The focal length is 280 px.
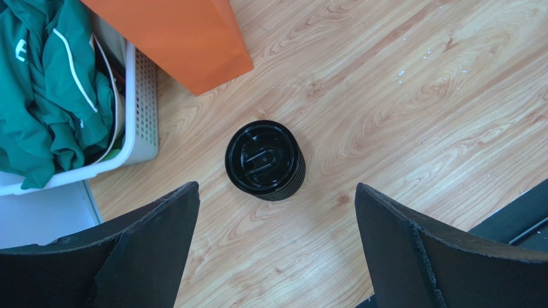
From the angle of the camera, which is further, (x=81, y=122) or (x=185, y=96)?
(x=185, y=96)

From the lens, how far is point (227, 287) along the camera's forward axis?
0.392 meters

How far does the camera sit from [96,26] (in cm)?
37.6

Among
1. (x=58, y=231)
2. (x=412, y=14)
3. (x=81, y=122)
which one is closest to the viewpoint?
(x=81, y=122)

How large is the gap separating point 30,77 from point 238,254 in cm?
35.3

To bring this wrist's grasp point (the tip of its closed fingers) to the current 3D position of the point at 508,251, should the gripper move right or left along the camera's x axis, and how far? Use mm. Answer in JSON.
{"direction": "right", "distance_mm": 54}

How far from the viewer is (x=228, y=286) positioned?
0.392m

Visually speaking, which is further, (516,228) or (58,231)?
(58,231)

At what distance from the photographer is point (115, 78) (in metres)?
0.389

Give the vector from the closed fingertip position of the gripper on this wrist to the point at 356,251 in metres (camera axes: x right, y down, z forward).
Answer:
(0.103, 0.105, 0.211)

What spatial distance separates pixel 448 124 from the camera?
36.5 centimetres

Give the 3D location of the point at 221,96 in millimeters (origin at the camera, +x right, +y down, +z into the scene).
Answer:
(-94, -100, 462)

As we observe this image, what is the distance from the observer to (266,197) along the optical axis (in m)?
0.332

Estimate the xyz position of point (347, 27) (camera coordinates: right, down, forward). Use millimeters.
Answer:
(109, -201, 430)

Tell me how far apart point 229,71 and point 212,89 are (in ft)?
0.161

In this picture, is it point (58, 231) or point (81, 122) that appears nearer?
point (81, 122)

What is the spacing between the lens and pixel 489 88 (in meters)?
0.361

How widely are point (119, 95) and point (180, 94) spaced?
0.348 ft

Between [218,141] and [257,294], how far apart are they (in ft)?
0.765

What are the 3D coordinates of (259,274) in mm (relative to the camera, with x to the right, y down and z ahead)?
(-25, 164, 385)

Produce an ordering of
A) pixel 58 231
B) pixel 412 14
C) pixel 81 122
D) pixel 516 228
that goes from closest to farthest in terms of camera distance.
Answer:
pixel 516 228, pixel 81 122, pixel 412 14, pixel 58 231

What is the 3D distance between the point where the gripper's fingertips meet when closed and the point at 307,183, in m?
0.251

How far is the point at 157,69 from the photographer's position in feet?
1.659

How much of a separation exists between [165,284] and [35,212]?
19.11 inches

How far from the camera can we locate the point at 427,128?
1.215 ft

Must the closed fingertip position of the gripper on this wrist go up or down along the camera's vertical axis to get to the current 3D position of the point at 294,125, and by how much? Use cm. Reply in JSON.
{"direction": "up", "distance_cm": 6.5}

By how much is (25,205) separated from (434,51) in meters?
0.661
